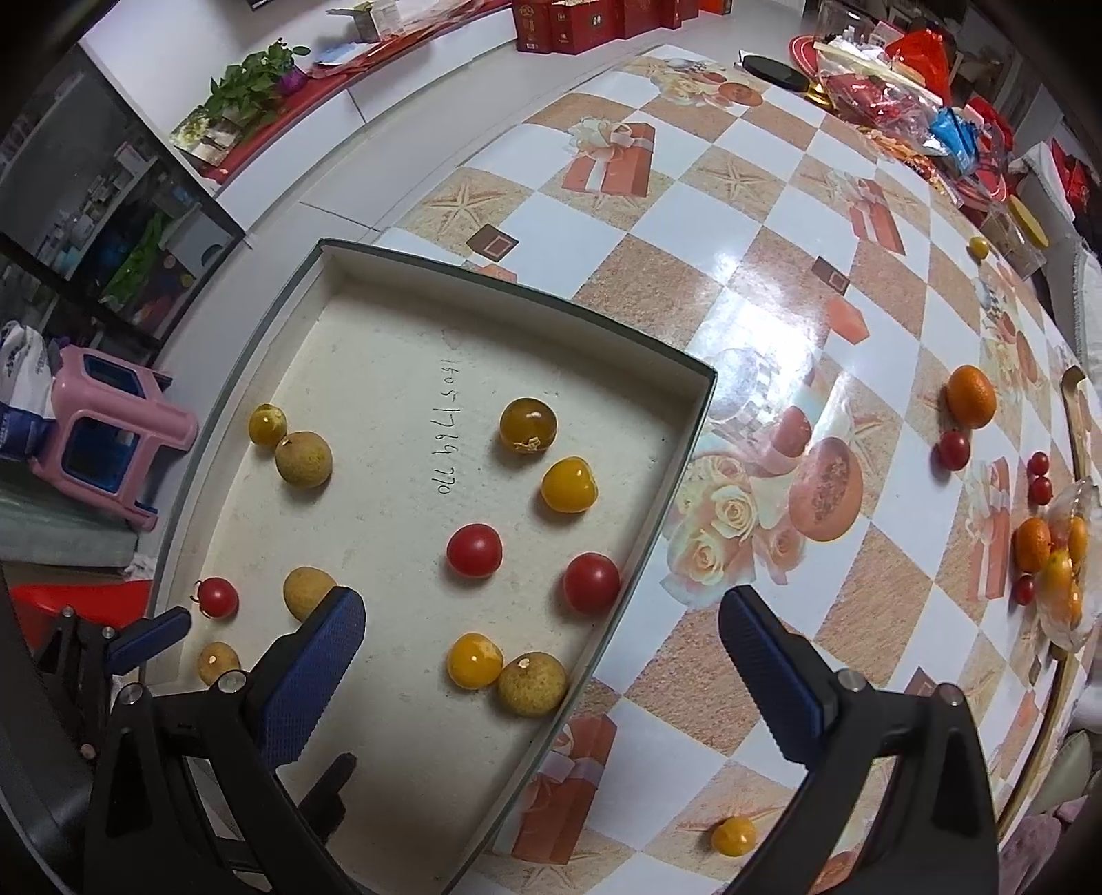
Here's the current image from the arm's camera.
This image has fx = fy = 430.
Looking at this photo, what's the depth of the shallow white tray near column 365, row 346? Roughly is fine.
20 cm
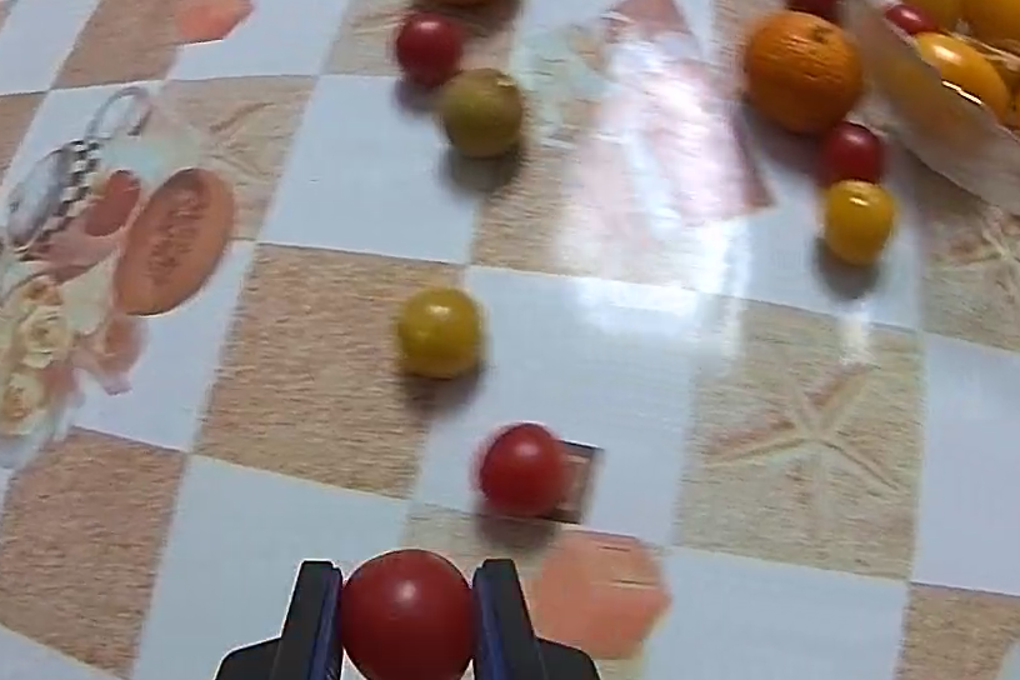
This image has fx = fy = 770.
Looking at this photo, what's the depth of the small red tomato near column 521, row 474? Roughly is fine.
17 cm
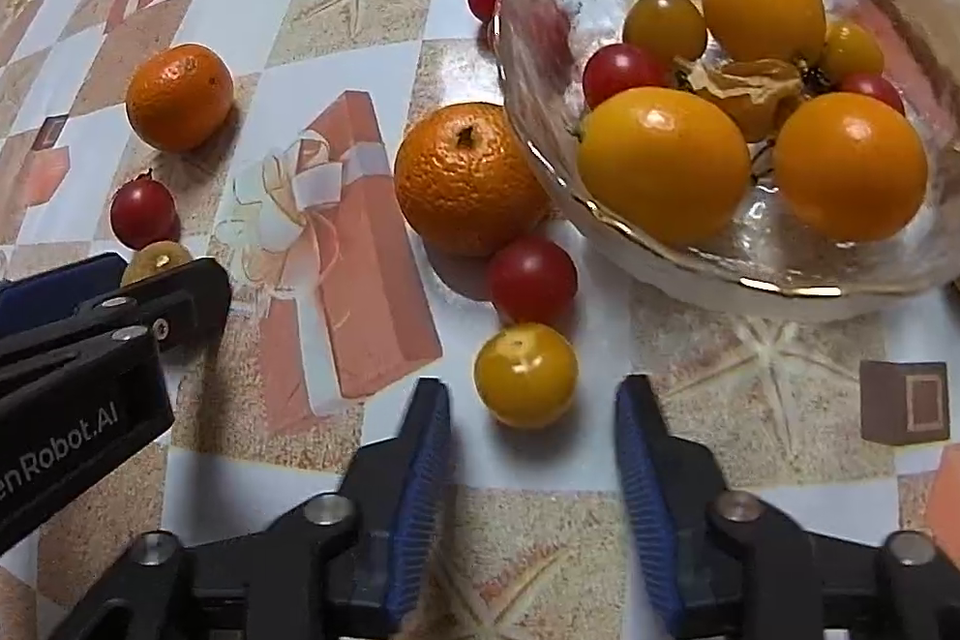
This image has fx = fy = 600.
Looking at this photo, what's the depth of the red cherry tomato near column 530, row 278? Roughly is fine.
13 cm
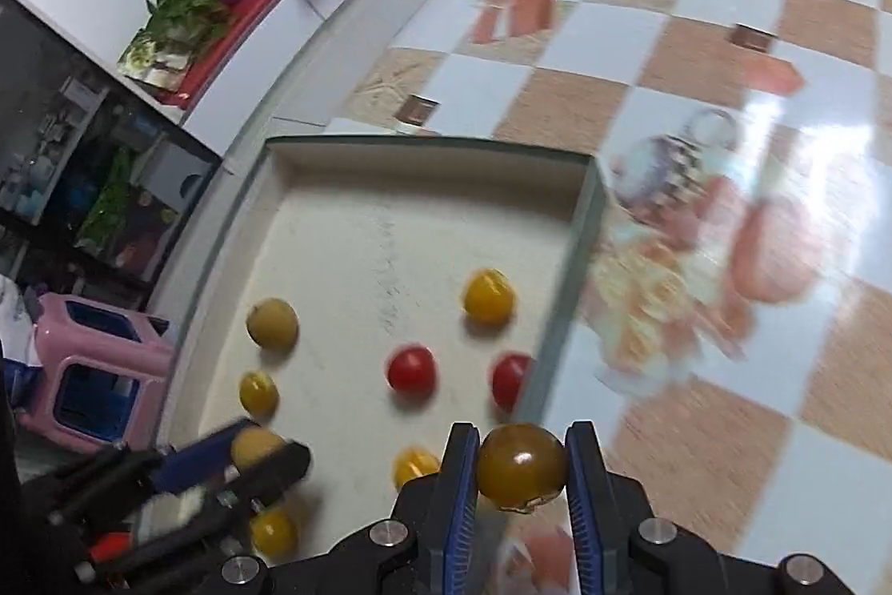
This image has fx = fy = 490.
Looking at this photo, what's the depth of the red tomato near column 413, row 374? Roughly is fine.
20 cm
